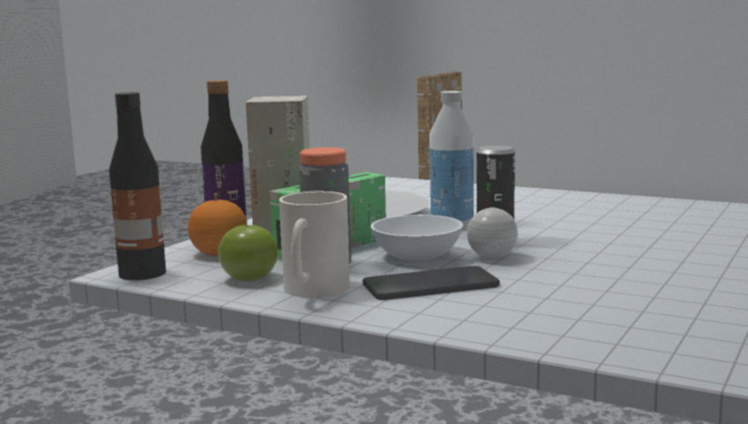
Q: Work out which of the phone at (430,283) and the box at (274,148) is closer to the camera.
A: phone
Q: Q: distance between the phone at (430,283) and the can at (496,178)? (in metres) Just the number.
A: 0.23
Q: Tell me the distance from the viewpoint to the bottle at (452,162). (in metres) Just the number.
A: 1.31
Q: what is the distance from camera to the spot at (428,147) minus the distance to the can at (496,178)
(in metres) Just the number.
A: 2.64
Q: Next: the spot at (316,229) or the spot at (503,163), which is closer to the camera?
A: spot at (316,229)
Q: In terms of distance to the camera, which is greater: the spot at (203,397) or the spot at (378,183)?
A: spot at (203,397)
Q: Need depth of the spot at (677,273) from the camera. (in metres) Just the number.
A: 1.09
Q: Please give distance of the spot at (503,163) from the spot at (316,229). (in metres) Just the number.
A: 0.32
